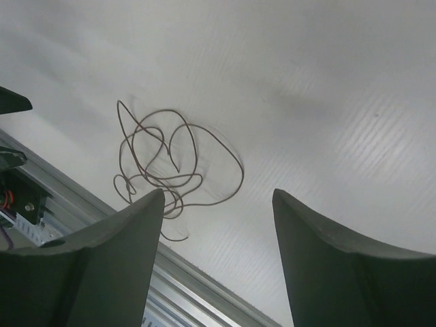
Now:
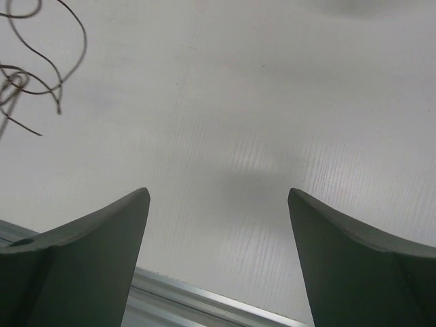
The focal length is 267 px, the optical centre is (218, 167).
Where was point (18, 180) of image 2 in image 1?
[78, 142]
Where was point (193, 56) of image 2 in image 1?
[293, 73]
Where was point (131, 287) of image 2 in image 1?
[172, 267]
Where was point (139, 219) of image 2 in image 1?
on the gripper
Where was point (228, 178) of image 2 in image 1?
hidden
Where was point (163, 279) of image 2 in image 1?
[202, 273]
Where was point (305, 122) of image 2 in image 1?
[399, 195]
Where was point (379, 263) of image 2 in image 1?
on the gripper
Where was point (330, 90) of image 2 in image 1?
out of view
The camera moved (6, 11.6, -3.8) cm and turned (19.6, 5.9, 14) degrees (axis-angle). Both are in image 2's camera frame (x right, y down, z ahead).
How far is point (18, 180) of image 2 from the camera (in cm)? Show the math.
In image 1: (78, 142)
Lens distortion: small
With the camera's turn undone = (78, 142) rotated by (-19.6, -5.9, -14) degrees = (42, 279)
Shift in y = 279 - 180 = 99 px
Pixels from centre = 279 - 167 = 112 px
Depth = (focal length * move down - pixels from centre * move ahead) / shift = (267 * 11.6 - 112 * (-3.8)) / 99 = (3097.2 - (-425.6)) / 99 = 3522.8 / 99 = 35.6 cm
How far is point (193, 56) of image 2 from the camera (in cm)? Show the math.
In image 1: (293, 73)
Lens distortion: small
With the camera's turn undone = (293, 73) rotated by (-19.6, -5.9, -14) degrees = (248, 157)
Shift in y = 157 - 56 = 101 px
Pixels from centre = 157 - 167 = -10 px
Depth = (focal length * move down - pixels from centre * move ahead) / shift = (267 * 11.6 - (-10) * (-3.8)) / 101 = (3097.2 - 38) / 101 = 3059.2 / 101 = 30.3 cm
